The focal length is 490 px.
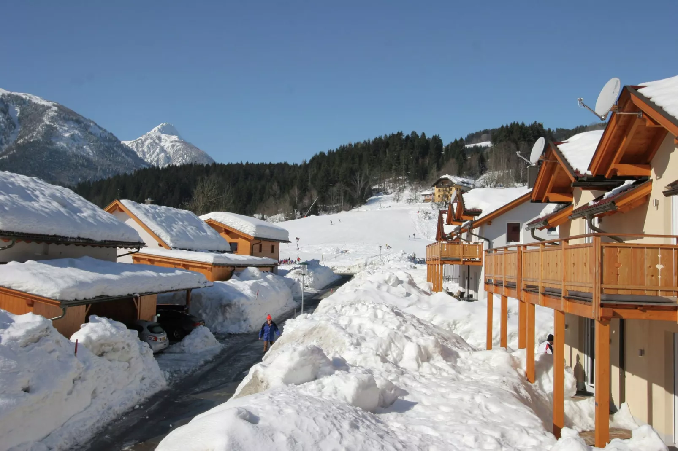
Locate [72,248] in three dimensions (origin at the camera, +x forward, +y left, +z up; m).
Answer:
(18.73, 10.10, -0.86)

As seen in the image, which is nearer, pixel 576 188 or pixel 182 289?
pixel 576 188

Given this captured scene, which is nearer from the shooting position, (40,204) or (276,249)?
(40,204)

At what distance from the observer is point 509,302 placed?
22562 mm

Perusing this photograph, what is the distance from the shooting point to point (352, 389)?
8.33m

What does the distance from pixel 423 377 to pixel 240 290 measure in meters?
17.5

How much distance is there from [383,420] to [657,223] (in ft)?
20.6

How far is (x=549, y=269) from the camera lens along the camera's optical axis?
9688 millimetres

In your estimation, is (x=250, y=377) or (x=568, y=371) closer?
(x=250, y=377)

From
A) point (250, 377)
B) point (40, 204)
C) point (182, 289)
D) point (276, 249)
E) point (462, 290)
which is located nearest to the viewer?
point (250, 377)

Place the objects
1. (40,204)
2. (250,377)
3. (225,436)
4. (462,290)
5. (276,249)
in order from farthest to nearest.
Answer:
1. (276,249)
2. (462,290)
3. (40,204)
4. (250,377)
5. (225,436)

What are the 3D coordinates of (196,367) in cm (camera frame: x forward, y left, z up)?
(1673, 481, -481)

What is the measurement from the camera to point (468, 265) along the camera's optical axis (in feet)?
104

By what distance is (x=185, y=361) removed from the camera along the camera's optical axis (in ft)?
57.3

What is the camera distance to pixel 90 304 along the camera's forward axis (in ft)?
50.5

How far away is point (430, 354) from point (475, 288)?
62.7ft

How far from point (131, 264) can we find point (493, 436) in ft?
54.9

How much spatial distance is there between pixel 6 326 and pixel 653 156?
13568mm

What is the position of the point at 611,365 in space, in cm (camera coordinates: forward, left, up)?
(1156, -636, -328)

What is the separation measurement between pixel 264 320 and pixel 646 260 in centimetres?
2194

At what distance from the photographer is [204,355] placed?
60.7ft

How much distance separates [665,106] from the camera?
8.07 m

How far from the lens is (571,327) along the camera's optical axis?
565 inches
